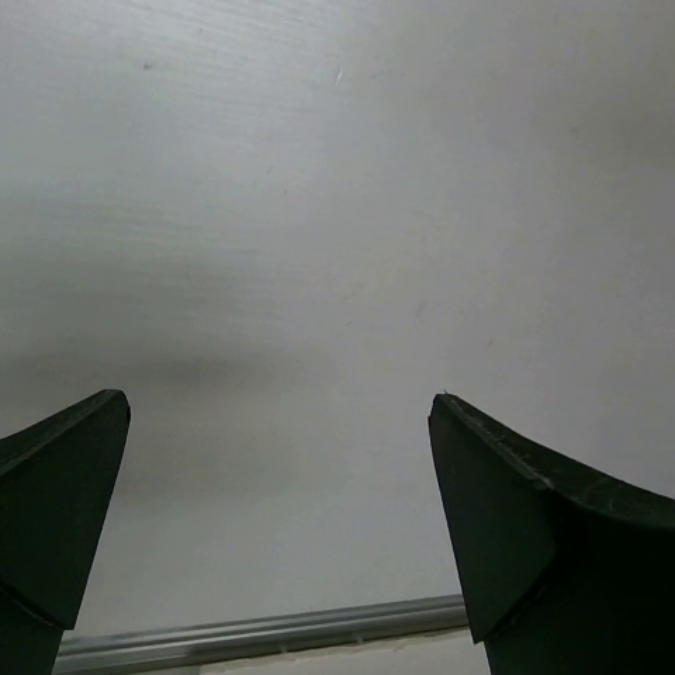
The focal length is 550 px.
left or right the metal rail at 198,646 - left
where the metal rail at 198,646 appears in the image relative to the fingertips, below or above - below
